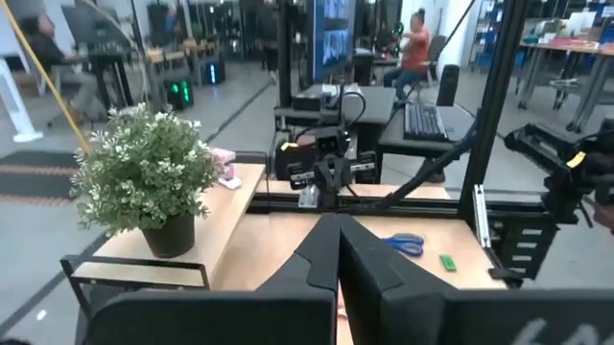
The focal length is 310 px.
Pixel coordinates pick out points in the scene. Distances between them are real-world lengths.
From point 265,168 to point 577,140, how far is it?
75.2 cm

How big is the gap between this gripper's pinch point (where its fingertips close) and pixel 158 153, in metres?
0.33

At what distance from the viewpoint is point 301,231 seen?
0.77 meters

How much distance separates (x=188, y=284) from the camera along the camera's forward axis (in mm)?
418

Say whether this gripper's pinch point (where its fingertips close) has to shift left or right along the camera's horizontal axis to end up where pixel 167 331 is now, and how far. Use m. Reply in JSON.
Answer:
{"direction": "left", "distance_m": 0.027}

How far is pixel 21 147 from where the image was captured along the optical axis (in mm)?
3478

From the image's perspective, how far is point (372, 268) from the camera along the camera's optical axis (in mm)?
68

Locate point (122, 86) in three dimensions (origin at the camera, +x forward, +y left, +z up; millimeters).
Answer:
(3854, 2339, 1112)

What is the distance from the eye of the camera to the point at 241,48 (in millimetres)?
5088

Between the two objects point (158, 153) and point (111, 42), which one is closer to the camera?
point (158, 153)

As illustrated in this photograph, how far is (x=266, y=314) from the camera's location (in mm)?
36

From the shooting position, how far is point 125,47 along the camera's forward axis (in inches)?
148.45

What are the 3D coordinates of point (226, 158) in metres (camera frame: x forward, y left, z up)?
(0.635, 0.168, 0.035)

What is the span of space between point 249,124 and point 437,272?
3636mm

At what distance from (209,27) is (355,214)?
4.93m

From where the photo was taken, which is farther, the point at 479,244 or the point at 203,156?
the point at 479,244

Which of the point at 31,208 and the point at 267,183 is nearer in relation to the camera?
the point at 267,183

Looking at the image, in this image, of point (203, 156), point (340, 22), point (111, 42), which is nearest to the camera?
point (203, 156)

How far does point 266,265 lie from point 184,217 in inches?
11.05

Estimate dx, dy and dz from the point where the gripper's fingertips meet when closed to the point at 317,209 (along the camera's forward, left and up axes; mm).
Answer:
(728, -11, -72)

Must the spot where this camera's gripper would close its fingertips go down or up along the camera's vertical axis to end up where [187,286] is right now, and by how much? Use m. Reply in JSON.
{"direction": "down", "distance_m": 0.130}

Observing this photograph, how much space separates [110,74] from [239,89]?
1.95 metres

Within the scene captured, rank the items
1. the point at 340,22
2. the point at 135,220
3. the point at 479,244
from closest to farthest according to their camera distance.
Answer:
the point at 135,220, the point at 479,244, the point at 340,22

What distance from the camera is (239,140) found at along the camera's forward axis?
3.50 meters

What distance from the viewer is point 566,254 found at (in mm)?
2009

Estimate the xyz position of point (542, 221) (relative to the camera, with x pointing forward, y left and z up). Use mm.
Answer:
(789, -599, -119)

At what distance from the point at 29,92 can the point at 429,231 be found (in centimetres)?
559.8
